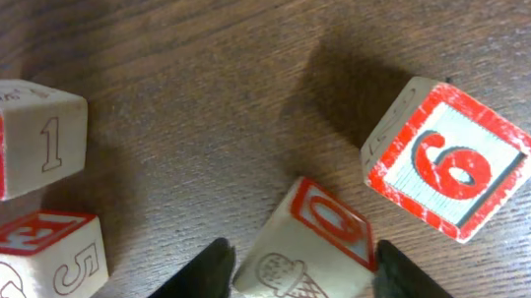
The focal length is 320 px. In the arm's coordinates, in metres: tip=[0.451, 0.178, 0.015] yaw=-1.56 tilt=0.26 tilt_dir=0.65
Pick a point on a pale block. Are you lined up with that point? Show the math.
Pale block: at (48, 272)
Spot straight below the gripper: (300, 255)
Gap right in the image: about -0.086 m
Gap up in the image: about -0.013 m
Image right, in the arm's axes = (cos(yaw), sin(yaw)) = (cos(-1.56), sin(-1.56)) = (0.011, -1.000)
Image up, in the arm's axes = (-sin(yaw), cos(yaw)) = (1.000, 0.011)
Move = gap right * image right + gap up * image up = -0.086 * (0.011, -1.000) + (-0.013) * (1.000, 0.011) = (-0.014, 0.086) m
Goal = tip + move = (0.451, 0.178) + (-0.014, 0.086) = (0.437, 0.264) m
Length of the move = sqrt((-0.014)^2 + 0.086^2) = 0.087 m
Lined up (within 0.02 m)? 0.087 >= 0.02, so no
